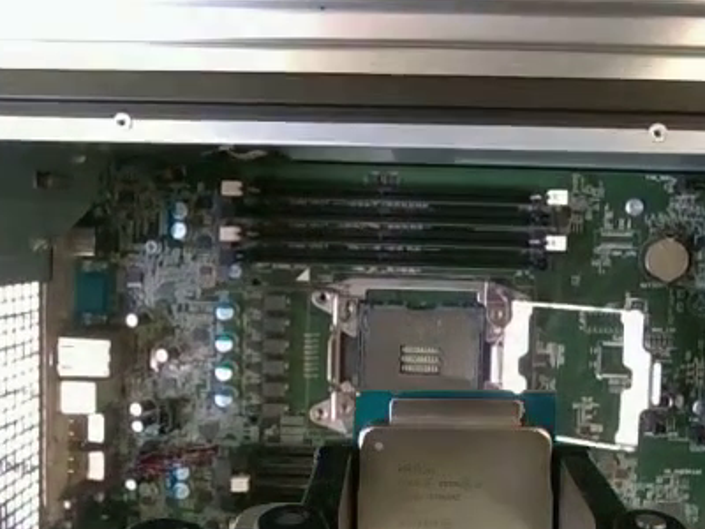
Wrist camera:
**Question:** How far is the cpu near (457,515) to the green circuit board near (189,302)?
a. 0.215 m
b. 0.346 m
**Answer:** a. 0.215 m

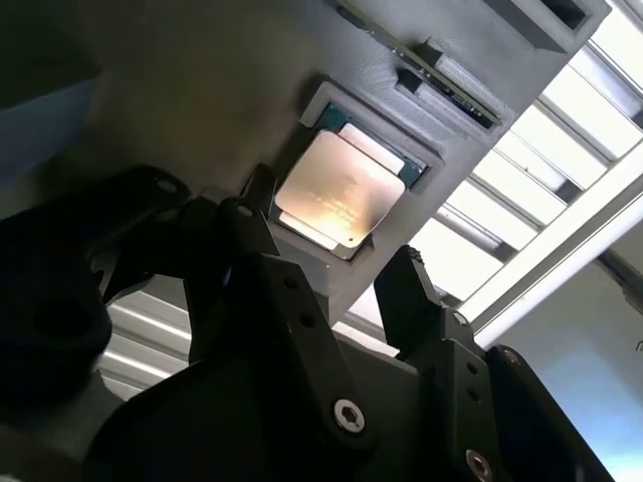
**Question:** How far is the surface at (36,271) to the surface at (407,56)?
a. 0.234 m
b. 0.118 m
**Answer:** b. 0.118 m

